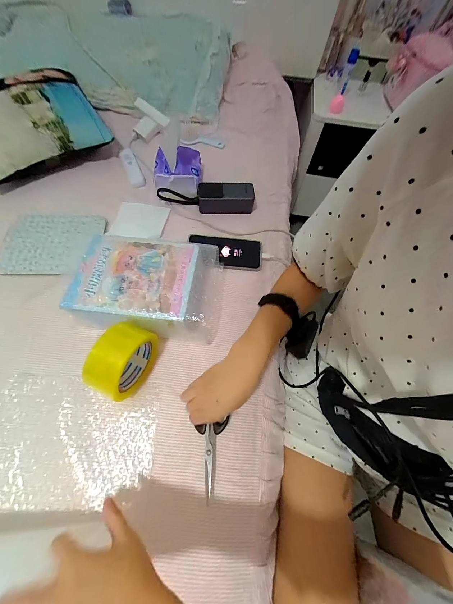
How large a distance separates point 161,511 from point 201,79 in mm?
911

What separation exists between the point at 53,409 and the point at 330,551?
451 mm

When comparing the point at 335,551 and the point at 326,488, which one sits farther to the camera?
the point at 326,488

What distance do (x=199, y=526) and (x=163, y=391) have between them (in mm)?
187

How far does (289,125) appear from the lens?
0.765m

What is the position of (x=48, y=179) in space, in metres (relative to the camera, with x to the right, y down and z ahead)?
(-0.451, -0.309, 0.602)

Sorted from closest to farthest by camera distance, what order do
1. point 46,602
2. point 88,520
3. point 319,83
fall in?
point 46,602, point 88,520, point 319,83

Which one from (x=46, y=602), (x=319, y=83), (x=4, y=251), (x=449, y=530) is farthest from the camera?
(x=319, y=83)

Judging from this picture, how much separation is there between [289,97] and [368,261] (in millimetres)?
861

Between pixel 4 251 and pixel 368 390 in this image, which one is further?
pixel 4 251

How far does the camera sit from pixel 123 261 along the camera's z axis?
41.3 centimetres

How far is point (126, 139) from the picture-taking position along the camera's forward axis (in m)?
0.830

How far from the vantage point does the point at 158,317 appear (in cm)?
37.0

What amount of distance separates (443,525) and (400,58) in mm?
1161

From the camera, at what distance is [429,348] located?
0.644 feet

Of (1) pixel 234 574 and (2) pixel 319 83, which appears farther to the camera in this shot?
(2) pixel 319 83

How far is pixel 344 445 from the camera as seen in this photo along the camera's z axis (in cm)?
41.9

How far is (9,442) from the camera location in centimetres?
35.4

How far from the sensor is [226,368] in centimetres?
33.0

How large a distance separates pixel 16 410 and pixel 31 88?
0.705 metres

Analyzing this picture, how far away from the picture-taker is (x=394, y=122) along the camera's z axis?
0.588 ft

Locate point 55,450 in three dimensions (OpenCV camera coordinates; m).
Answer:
(-0.250, 0.218, 0.348)

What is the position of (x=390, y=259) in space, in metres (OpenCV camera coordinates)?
(0.144, -0.038, 0.208)
